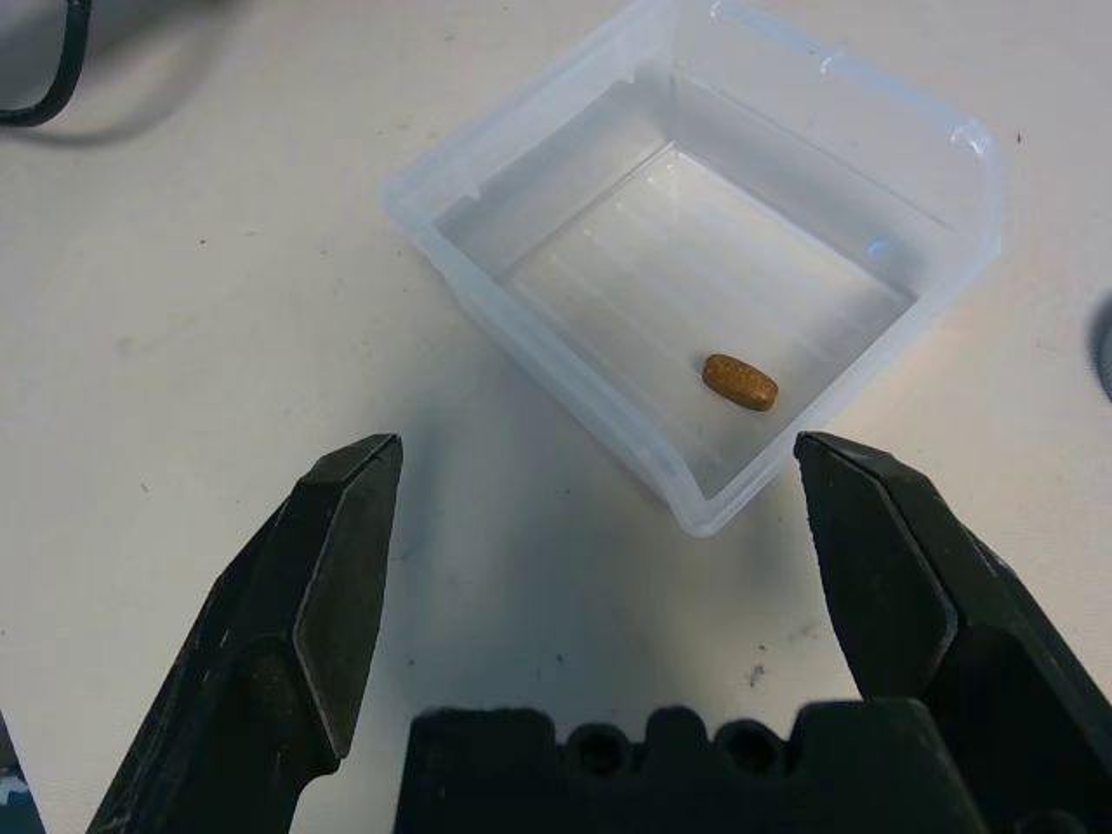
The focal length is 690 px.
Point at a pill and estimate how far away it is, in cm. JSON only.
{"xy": [732, 377], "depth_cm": 17.1}
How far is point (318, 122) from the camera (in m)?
0.259
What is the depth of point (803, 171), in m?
0.202
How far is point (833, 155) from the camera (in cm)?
19.9
